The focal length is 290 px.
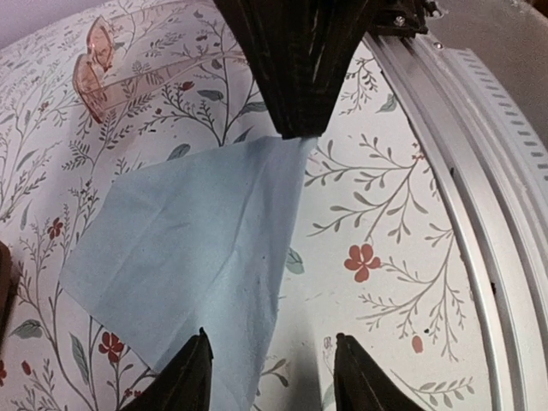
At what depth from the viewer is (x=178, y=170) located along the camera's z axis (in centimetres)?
16.8

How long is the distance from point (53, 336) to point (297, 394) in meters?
0.13

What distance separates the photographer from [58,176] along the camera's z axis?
17.4cm

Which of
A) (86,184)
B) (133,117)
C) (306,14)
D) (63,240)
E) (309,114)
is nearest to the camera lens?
(306,14)

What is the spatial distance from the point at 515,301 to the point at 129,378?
203 millimetres

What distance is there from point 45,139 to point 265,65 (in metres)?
0.22

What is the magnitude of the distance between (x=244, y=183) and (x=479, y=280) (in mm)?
141

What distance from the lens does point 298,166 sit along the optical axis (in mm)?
99

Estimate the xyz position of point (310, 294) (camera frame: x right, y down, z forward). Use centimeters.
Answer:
(1.8, 4.3, 12.9)

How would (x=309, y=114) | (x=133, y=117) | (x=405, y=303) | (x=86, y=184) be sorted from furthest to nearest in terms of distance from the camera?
1. (x=133, y=117)
2. (x=86, y=184)
3. (x=405, y=303)
4. (x=309, y=114)

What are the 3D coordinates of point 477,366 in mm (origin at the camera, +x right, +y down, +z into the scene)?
(100, 81, 102)

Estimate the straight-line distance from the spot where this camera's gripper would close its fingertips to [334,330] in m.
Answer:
0.04

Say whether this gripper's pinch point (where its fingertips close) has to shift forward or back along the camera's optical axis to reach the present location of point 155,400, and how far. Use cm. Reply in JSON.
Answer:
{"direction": "back", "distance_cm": 3.9}

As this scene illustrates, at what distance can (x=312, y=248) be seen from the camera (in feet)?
0.46

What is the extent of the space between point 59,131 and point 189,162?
140 millimetres

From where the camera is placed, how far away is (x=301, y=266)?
0.445 ft

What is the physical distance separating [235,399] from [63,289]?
0.366 ft

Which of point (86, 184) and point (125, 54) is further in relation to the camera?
point (125, 54)

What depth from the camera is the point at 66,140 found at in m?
0.19

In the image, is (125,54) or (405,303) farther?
(125,54)

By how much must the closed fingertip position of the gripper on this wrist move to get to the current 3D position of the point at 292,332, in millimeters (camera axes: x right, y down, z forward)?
(9, 6, 27)

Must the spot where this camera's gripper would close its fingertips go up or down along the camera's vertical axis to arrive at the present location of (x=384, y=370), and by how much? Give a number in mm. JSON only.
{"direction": "down", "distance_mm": 23}

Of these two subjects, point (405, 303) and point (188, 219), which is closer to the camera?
point (405, 303)

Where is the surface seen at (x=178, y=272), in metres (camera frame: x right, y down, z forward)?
(-0.046, 0.035, 0.137)

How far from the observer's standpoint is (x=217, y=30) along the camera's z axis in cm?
25.9

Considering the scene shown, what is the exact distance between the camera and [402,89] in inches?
7.82

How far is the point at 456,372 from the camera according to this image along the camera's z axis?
10.2cm
